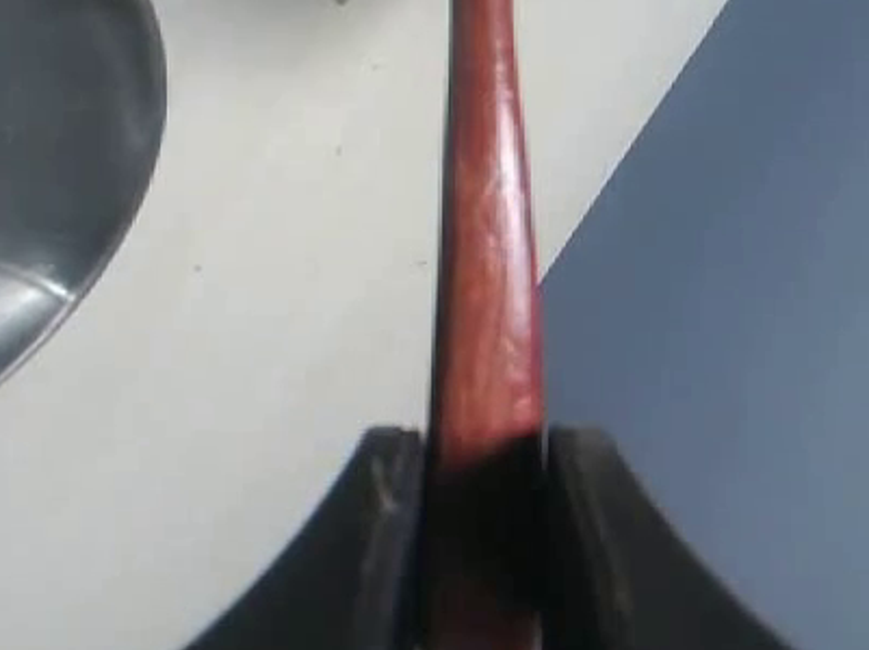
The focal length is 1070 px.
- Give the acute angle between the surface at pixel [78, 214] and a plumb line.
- approximately 66 degrees
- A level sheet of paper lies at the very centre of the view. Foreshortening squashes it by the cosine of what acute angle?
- approximately 70 degrees
